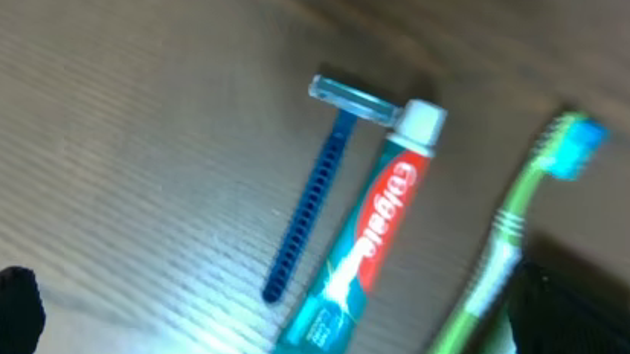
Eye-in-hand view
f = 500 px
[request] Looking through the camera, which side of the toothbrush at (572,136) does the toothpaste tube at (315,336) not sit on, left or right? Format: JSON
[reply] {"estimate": "right"}
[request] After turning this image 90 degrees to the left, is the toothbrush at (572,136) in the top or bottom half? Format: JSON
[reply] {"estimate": "top"}
